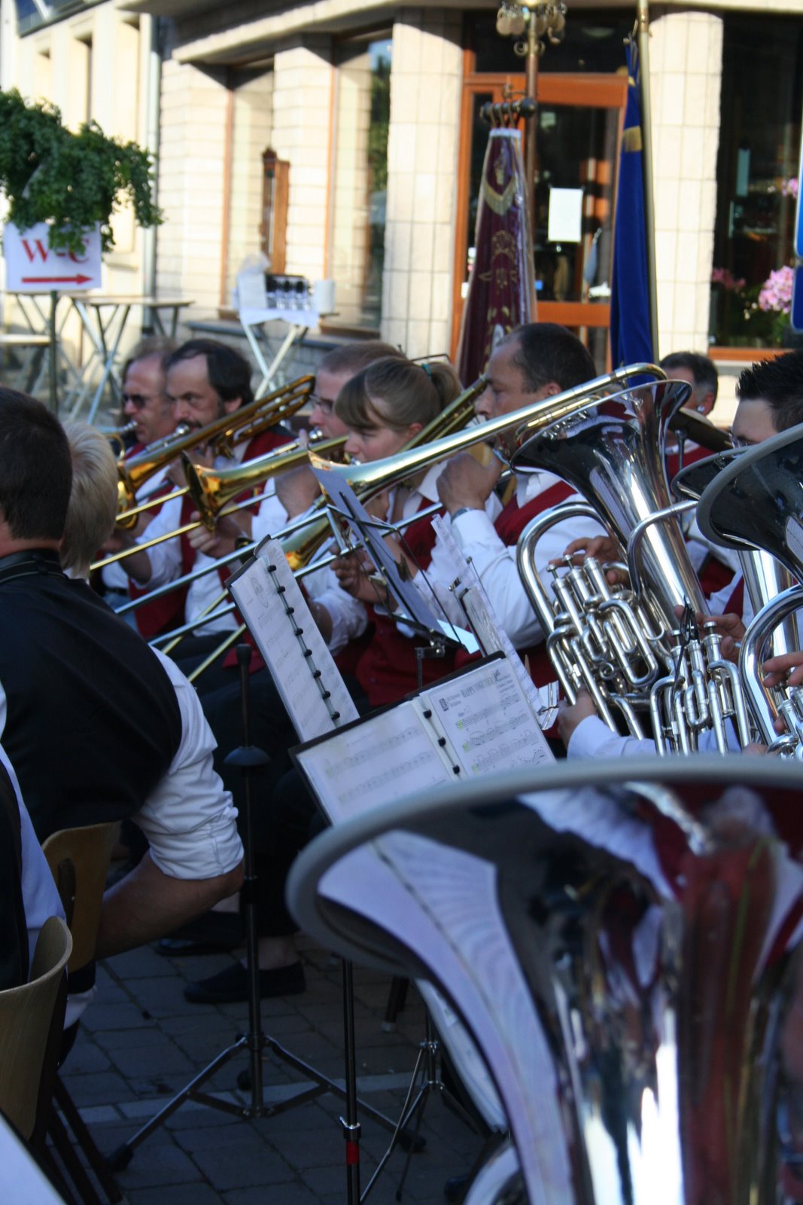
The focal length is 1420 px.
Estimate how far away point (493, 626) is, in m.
2.258
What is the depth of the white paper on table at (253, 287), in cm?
970.3
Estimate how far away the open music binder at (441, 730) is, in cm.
188.6
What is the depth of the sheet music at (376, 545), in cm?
255.1
